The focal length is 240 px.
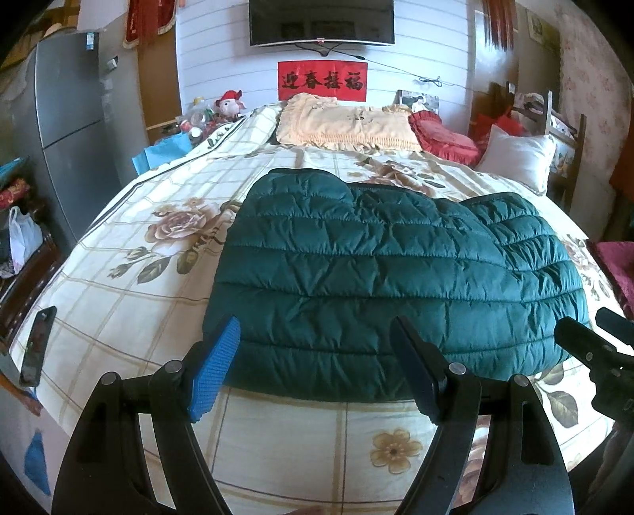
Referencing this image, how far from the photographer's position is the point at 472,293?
0.171 m

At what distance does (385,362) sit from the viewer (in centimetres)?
16.0

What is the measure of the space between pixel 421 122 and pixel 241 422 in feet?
4.421

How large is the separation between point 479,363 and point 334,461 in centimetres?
13.9

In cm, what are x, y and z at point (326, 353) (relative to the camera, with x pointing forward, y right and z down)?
(16.6, 0.9, 6.7)

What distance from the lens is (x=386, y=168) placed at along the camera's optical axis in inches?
23.01

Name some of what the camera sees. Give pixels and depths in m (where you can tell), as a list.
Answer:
- phone (38, 345)
- fridge (71, 119)
- white pillow (515, 159)
- floral bedsheet (131, 222): 0.444 m
- red cushion (444, 135): 0.922 m

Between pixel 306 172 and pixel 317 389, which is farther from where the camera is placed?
pixel 306 172

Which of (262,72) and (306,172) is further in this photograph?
(262,72)

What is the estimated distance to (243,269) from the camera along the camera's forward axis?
20.7 cm

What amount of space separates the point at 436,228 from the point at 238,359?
0.702ft

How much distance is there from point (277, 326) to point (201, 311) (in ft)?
0.459

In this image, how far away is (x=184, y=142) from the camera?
88.5 centimetres

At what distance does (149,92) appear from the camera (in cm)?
105.6

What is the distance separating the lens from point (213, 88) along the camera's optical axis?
108.8 cm

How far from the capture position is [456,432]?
0.044 metres

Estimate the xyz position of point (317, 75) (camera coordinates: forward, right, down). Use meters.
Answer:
(1.055, 0.023, -0.996)
